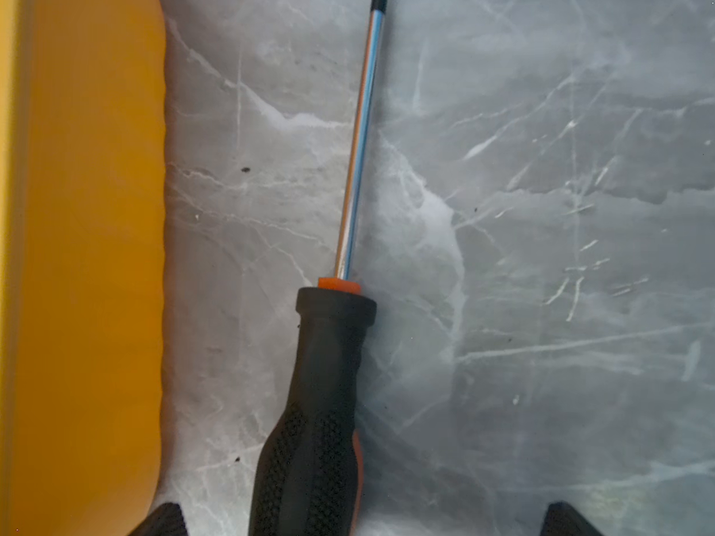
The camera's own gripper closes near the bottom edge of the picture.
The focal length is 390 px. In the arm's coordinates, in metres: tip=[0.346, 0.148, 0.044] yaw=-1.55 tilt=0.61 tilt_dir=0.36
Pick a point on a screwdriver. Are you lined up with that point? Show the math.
Screwdriver: at (308, 481)
Where the gripper would land if lowered straight down: (389, 481)
Error right in the image ≈ -0.017 m
Error up in the image ≈ 0.008 m
Image right, in the arm's axes = (cos(yaw), sin(yaw)) = (cos(-1.55), sin(-1.55)) = (0.021, -1.000)
Image up, in the arm's axes = (-sin(yaw), cos(yaw)) = (1.000, 0.021)
Move = error right * image right + error up * image up = -0.017 * (0.021, -1.000) + 0.008 * (1.000, 0.021) = (0.008, 0.017) m
New position = tip + move = (0.346, 0.148) + (0.008, 0.017) = (0.354, 0.165) m
Distance to move = sqrt(0.008^2 + 0.017^2) = 0.019 m
Lined up (within 0.02 m)? 0.019 < 0.02, so yes
